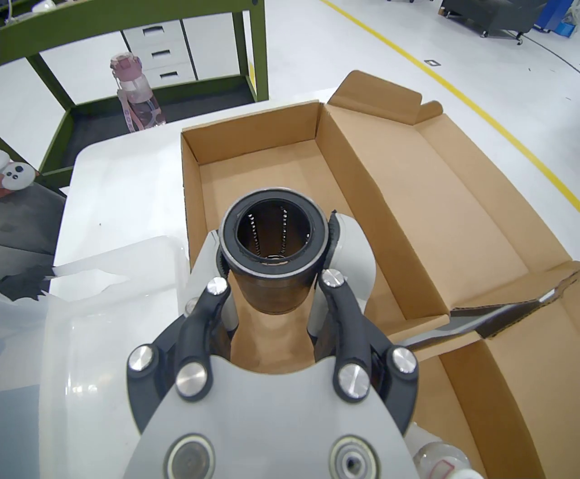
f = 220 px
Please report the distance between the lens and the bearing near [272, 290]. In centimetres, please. 10.7
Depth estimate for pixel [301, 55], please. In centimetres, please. 178.4
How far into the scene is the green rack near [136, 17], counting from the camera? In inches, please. 13.8
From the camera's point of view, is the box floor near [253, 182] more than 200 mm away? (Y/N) Y
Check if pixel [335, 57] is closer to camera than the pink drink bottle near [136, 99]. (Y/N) N
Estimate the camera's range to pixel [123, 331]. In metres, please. 0.245
